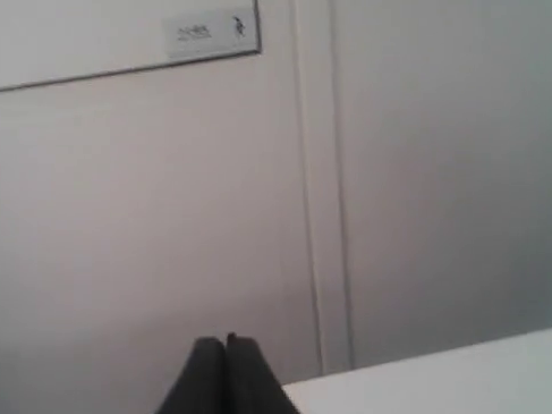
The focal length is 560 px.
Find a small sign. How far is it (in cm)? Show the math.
Location: (214, 33)
Endpoints: (166, 39), (256, 28)
Span in the image = √((256 - 166)² + (39 - 28)²) = 91 px
Real span ≈ 14.7 cm
Distance from the camera = focal length × real span / span in the image = 560 × 14.7 / 91 = 90.5 cm
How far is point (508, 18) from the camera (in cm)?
95.6
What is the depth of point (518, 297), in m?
1.155
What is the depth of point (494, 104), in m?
1.005
